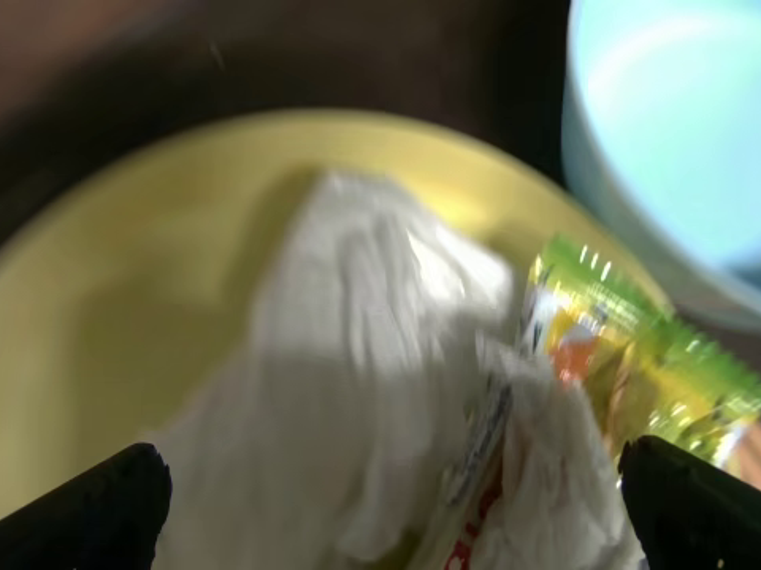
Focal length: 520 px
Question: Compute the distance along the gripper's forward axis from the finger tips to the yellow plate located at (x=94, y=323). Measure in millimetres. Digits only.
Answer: 45

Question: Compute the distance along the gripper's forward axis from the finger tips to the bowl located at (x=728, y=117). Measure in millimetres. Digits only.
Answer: 85

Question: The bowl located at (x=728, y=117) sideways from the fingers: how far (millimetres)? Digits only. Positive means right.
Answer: +100

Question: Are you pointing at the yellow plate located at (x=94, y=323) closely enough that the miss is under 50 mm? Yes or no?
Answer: No

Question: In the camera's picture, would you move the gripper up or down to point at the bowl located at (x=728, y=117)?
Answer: up

